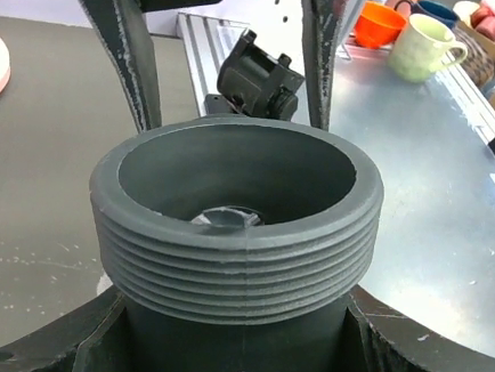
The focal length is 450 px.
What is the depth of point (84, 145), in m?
0.53
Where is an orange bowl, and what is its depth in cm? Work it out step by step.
Pixel: (379, 26)
Endpoints: (358, 18), (396, 37)
Apparent size = sqrt((396 - 358)**2 + (37 - 18)**2) = 42 px
Physical size ~ 8.0 cm
Depth = focal length * physical size / apparent size = 450 * 8.0 / 42 = 85.7 cm
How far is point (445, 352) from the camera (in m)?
0.08
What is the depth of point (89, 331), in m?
0.09
